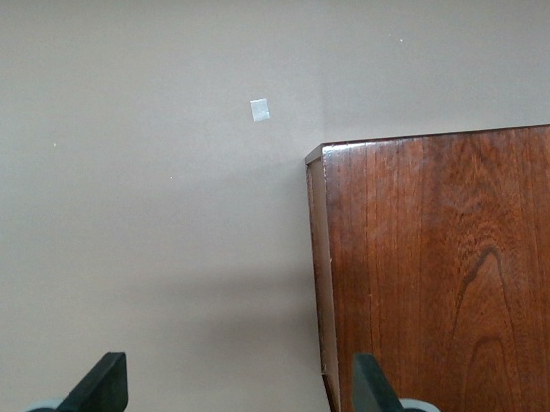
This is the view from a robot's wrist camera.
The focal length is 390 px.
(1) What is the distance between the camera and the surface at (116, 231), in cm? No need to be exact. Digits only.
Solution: 58
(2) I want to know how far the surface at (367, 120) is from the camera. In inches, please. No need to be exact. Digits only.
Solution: 23
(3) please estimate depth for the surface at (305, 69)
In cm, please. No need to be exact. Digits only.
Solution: 57
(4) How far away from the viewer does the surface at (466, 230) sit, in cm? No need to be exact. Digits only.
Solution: 37
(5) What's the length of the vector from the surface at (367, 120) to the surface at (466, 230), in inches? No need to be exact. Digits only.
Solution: 10
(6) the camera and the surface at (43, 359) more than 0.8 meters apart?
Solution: no
